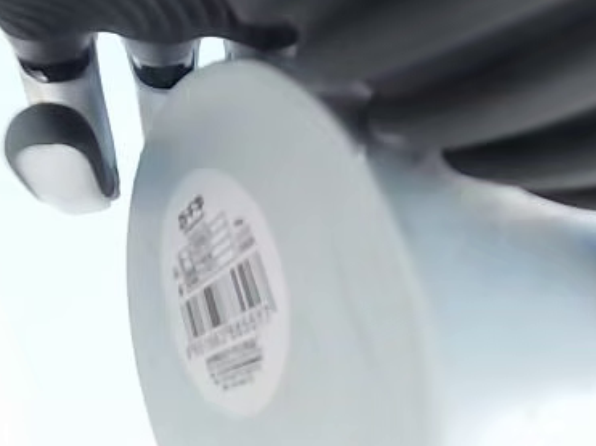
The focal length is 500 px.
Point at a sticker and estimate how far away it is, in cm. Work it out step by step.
Pixel: (220, 260)
Edge pixels: (210, 170), (243, 415)
Size in pixels = √((243 - 210)² + (415 - 170)²) = 247 px
True size ≈ 4.9 cm
Depth = focal length · true size / size in pixels = 500 · 4.9 / 247 = 9.9 cm
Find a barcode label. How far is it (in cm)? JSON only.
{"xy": [235, 292], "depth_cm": 9.5}
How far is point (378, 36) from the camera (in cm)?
6.0
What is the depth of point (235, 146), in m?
0.089
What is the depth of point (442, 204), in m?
0.067
